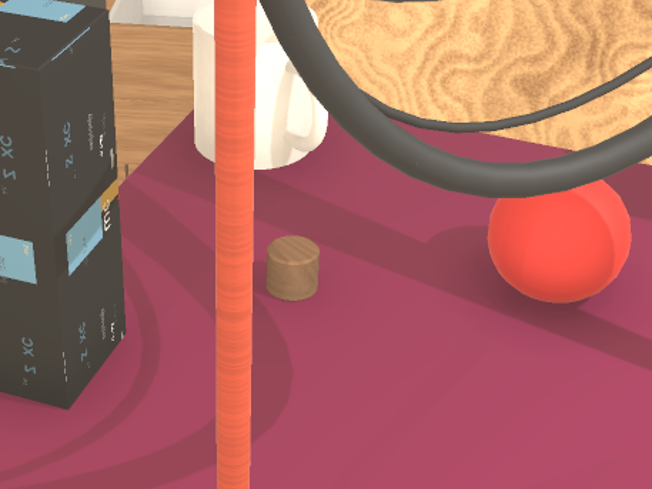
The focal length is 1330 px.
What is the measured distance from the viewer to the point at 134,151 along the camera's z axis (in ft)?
6.647

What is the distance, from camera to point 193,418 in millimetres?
680

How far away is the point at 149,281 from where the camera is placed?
0.781 metres

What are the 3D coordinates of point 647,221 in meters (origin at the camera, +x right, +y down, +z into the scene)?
(0.202, -0.014, 0.860)

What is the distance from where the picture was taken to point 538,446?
675 millimetres

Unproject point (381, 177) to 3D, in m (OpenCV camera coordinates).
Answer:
(0.037, -0.045, 0.894)

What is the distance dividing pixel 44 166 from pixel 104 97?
0.202 ft

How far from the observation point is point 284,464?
2.149 ft

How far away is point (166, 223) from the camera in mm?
836

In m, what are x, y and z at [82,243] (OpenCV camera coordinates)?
(-0.121, -0.001, 0.654)

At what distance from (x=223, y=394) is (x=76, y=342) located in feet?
0.641

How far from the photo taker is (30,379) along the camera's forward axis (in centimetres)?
67.7

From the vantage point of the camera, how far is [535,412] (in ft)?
2.288

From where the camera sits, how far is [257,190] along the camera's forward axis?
874 millimetres
